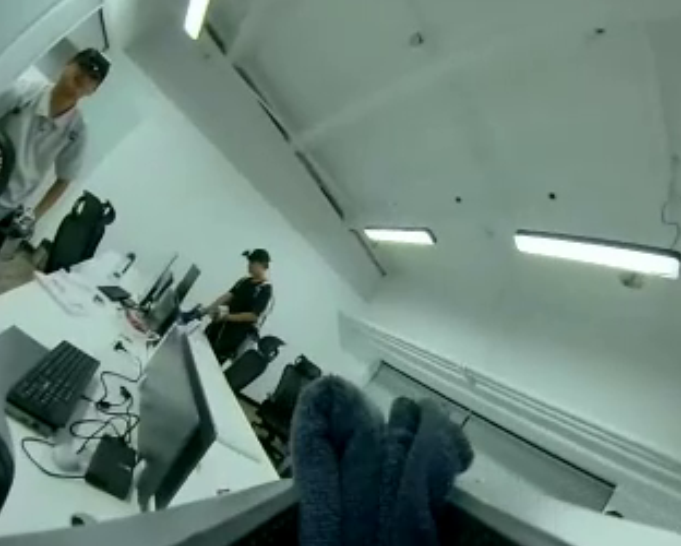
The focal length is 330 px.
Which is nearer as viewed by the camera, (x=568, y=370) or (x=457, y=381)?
(x=568, y=370)

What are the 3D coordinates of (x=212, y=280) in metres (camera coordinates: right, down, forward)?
(-1.715, 0.084, 4.349)

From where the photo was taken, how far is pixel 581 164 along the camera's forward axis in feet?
6.759

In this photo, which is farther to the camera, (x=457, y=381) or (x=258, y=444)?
(x=457, y=381)

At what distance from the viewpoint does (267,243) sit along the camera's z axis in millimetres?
4758

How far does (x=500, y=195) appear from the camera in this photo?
2.933 m

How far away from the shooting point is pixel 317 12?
8.714 feet

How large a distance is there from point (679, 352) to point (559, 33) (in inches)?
107.14

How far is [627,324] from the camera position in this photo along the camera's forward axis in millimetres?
2427

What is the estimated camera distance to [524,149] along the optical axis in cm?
235.3

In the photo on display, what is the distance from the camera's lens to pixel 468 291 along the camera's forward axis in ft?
14.242

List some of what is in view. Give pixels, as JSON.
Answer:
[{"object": "bunched dark blue terry cloth", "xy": [365, 533]}]

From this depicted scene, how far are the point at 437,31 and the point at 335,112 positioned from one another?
70.44 inches

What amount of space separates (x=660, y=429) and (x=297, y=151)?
5429 mm

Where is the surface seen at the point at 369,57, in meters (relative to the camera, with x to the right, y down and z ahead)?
(0.226, -1.945, 2.742)

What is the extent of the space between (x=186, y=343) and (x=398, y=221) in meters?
3.981

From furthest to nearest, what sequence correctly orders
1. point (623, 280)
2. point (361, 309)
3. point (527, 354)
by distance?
point (361, 309)
point (527, 354)
point (623, 280)

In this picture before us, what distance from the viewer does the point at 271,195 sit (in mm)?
4770
